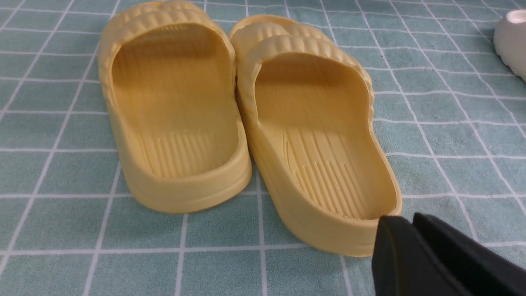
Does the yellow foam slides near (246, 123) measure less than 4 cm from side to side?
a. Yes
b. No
b
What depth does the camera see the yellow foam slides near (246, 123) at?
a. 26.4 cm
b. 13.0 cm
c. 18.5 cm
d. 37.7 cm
a
